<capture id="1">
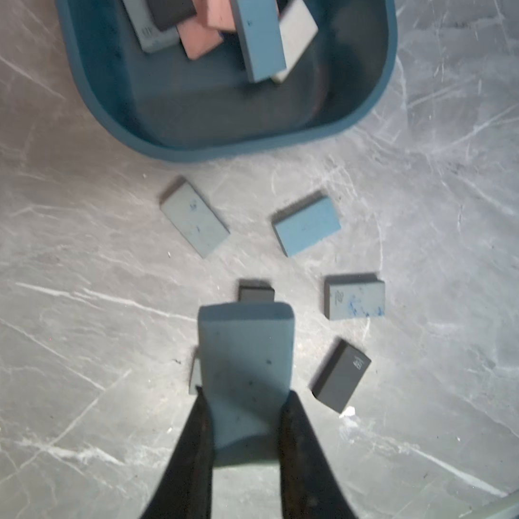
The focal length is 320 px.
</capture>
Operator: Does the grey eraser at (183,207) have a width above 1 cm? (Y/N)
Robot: Y
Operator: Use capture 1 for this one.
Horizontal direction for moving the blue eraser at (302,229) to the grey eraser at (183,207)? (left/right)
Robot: left
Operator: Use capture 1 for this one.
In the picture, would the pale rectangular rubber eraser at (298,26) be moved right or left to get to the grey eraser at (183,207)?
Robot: left
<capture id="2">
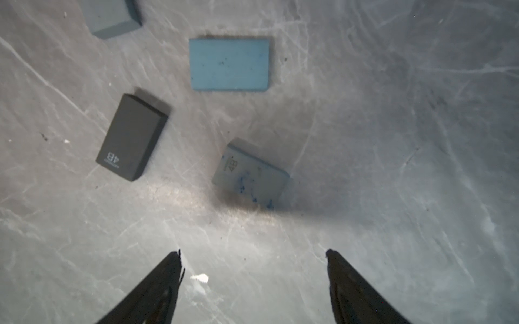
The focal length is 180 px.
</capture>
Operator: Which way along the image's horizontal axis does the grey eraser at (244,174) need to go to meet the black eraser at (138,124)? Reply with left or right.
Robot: left
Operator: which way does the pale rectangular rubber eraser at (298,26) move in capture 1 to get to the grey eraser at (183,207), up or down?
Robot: down
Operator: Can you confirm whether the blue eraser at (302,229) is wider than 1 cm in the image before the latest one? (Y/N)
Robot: Y
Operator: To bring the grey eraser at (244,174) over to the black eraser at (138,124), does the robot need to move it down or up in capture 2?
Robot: up
